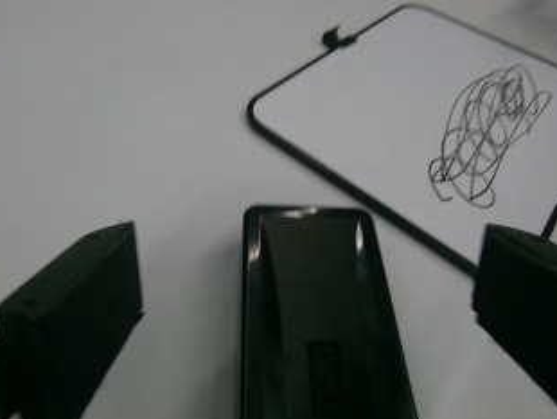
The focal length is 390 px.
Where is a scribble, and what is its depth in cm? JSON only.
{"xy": [498, 105], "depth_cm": 24.3}
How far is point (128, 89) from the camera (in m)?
0.226
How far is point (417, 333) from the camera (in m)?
0.152
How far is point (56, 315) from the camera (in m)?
0.063
